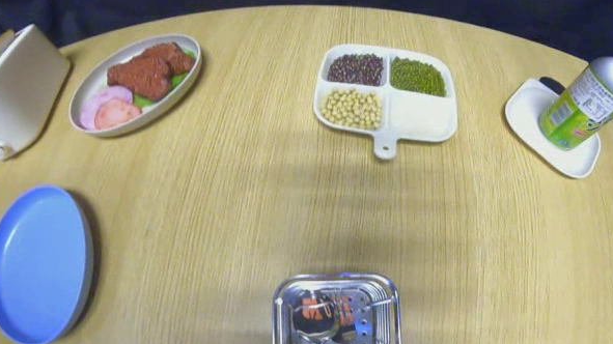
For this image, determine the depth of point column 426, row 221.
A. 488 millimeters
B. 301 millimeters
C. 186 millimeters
B
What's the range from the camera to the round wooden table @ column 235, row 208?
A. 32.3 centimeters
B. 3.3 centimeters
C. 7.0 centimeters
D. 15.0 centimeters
A
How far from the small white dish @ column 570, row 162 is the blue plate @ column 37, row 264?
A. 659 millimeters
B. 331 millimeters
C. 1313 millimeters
A
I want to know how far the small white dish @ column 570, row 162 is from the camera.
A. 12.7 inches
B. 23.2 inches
A
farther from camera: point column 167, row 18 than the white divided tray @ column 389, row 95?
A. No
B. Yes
B
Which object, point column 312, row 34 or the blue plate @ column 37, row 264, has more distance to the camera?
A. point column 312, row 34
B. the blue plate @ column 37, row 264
A
